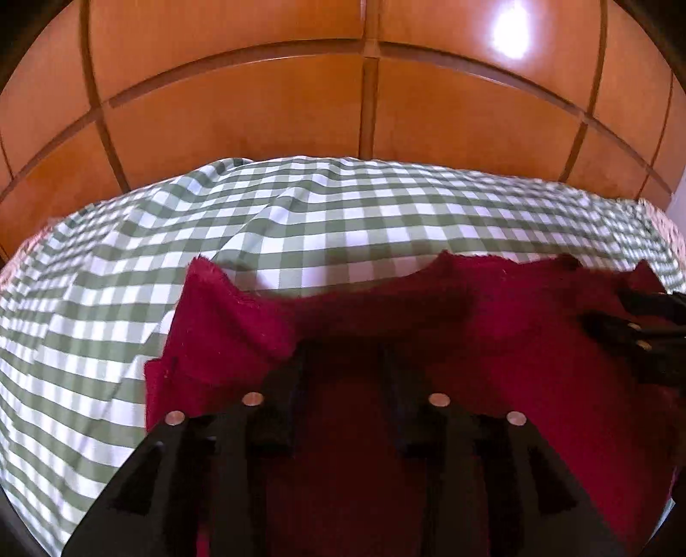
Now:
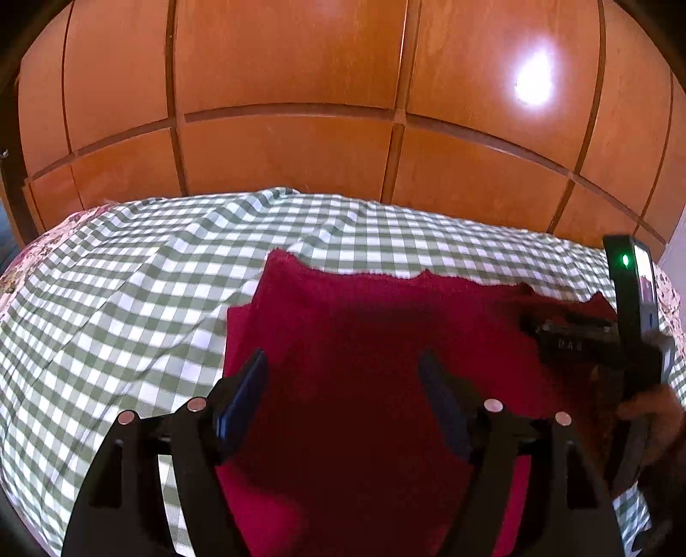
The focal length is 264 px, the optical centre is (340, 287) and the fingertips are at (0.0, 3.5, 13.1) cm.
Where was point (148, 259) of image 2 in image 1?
[67, 294]
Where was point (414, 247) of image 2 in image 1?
[416, 215]
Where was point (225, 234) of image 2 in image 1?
[149, 237]
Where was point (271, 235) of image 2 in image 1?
[205, 227]
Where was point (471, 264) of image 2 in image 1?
[498, 232]
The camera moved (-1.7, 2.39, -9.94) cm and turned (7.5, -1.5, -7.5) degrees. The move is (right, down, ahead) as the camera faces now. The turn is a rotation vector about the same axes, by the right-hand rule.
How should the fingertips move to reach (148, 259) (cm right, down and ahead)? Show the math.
In image 1: (67, 294)
Lens distortion: too large to triangulate
Depth by eye: about 23.4 cm
Right of the camera: about -21.2 cm
Down from the camera: about -3.0 cm
Offset = (right, down, depth) - fingertips = (-21.2, -3.0, 23.4) - (0.0, 3.5, 13.1) = (-21.2, -6.5, 10.3) cm
Would closing now pinch that exact spot? no
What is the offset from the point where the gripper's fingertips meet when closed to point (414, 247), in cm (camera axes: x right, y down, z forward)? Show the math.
In image 1: (416, 215)
Lens distortion: too large to triangulate
Depth by eye: about 29.7 cm
Right of the camera: about 8.6 cm
Down from the camera: about -4.6 cm
Offset = (right, down, depth) - fingertips = (8.6, -4.6, 29.7) - (0.0, 3.5, 13.1) = (8.6, -8.1, 16.6) cm
Would closing now pinch that exact spot? no
